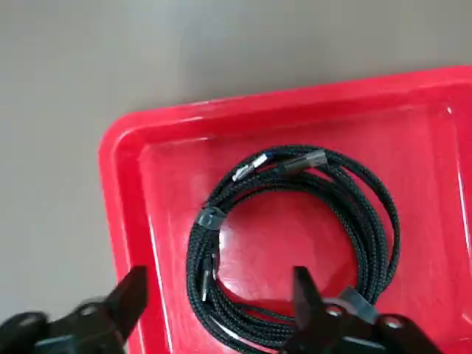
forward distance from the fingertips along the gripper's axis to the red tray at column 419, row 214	4.3 in.
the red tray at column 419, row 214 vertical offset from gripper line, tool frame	0.3 in up.
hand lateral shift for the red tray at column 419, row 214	6.8 in right.
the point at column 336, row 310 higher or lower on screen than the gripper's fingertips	Lower.
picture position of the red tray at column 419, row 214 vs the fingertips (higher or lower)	Higher.
